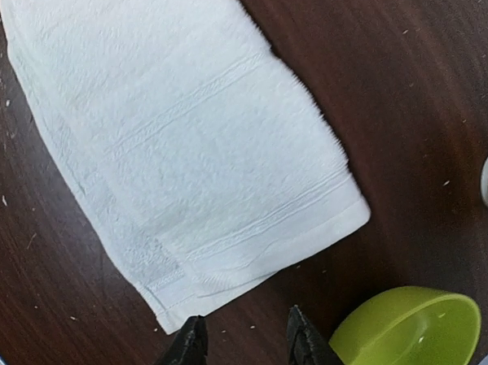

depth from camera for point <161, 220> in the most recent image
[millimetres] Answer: 142 millimetres
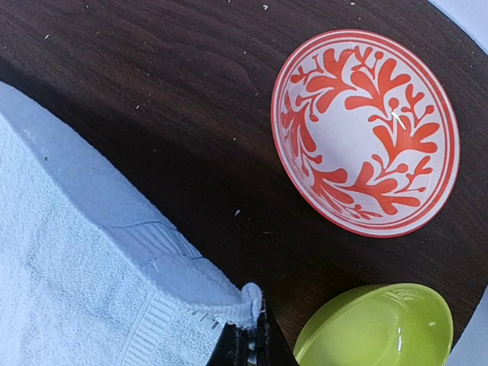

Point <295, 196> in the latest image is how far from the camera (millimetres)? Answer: 170 millimetres
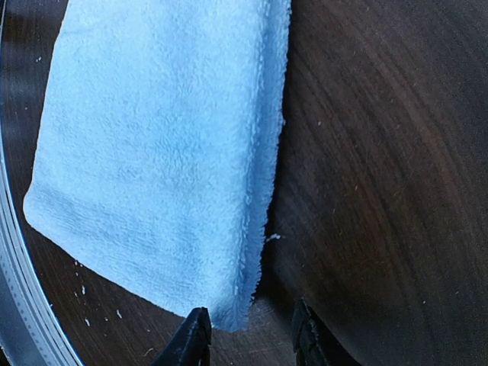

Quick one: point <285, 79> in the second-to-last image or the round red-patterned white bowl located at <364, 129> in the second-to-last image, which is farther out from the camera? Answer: the round red-patterned white bowl located at <364, 129> in the second-to-last image
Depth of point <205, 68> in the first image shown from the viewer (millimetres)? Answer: 136 millimetres
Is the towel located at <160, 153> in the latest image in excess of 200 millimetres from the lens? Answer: no
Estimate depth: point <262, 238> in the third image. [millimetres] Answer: 105 millimetres
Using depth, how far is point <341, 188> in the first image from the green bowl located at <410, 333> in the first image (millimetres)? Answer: 126 millimetres
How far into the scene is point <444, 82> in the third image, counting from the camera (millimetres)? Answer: 81 millimetres
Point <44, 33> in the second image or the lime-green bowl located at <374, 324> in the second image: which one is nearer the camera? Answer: the lime-green bowl located at <374, 324> in the second image
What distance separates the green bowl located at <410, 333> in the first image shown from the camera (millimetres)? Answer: 154 millimetres
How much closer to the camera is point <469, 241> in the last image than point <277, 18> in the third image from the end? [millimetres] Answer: 56 millimetres
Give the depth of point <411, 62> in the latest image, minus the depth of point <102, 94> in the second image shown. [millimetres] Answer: -90 millimetres
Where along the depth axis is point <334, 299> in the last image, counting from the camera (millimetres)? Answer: 101 millimetres
